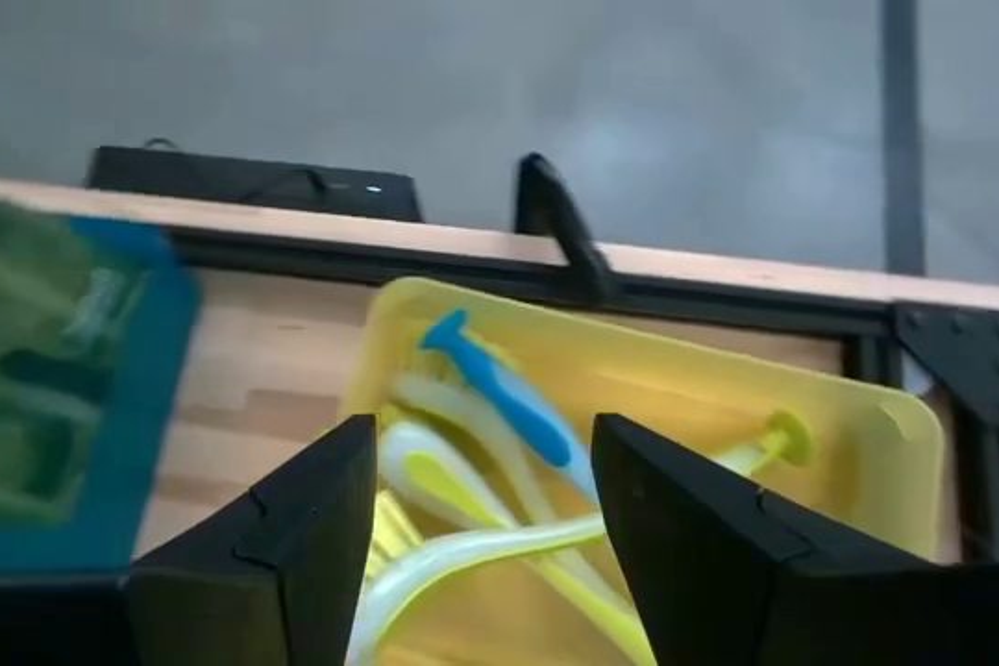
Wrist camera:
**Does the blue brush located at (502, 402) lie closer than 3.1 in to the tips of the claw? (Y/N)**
N

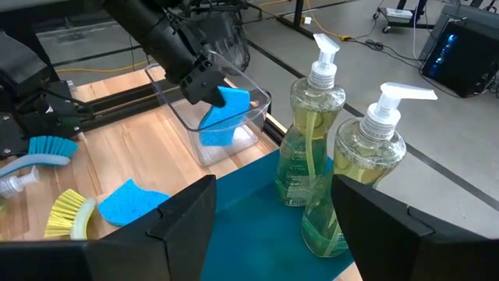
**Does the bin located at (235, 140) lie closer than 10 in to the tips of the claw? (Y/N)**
N

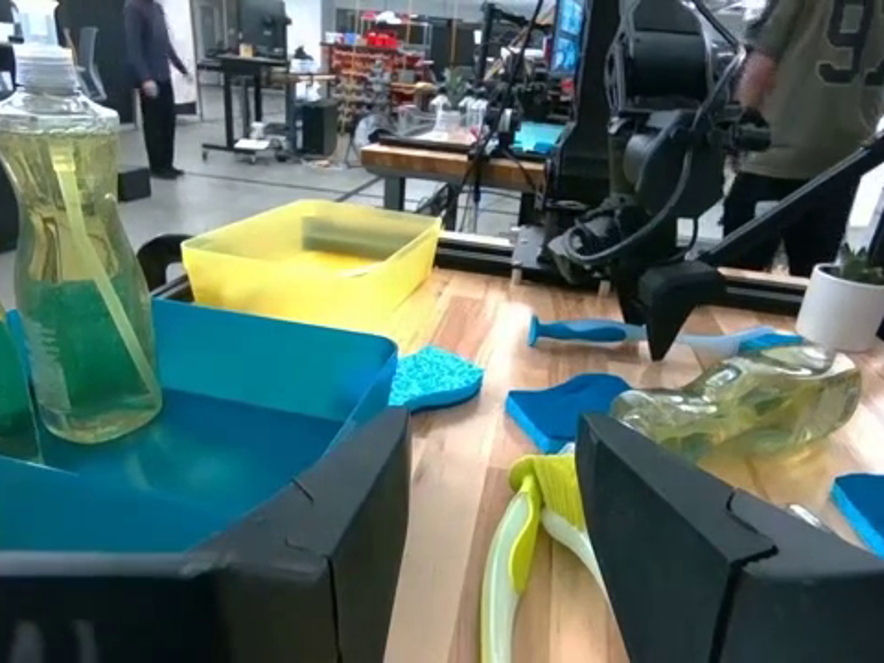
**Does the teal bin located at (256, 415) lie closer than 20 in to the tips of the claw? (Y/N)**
Y

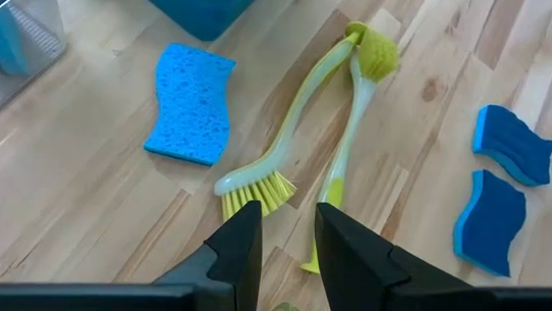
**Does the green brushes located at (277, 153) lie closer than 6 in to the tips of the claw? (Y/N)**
N

